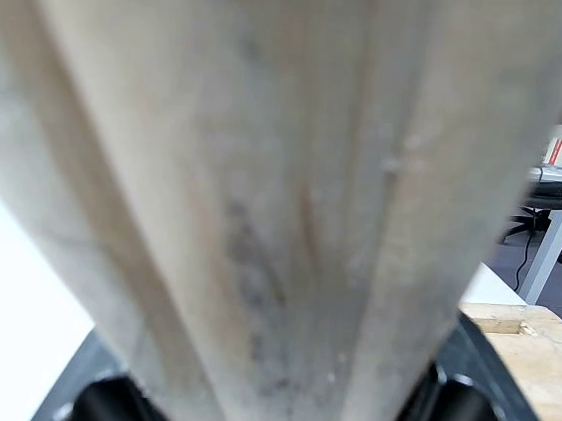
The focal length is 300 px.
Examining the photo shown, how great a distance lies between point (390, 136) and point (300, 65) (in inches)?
0.54

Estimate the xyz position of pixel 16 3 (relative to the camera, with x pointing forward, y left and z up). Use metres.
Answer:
(0.037, 0.031, 0.024)

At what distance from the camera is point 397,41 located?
0.035 metres

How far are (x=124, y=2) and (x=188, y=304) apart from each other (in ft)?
0.130

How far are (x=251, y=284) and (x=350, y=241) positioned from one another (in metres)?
0.016

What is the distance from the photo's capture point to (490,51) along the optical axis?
0.035 metres

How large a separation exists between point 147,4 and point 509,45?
0.041 metres

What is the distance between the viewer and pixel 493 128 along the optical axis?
0.037m

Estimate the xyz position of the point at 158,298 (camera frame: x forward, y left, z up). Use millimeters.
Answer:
(47, 19, -14)

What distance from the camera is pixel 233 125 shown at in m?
0.038

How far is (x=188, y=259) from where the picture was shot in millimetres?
44

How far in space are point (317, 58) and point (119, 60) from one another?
2.3 centimetres

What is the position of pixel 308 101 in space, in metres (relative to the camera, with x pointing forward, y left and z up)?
(0.037, -0.003, 0.013)

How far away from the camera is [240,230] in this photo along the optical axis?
42 mm

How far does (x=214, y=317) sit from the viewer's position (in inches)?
1.88

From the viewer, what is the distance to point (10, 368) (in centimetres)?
15.3

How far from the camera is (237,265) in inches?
1.74

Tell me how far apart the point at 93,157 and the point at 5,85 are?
0.042 ft
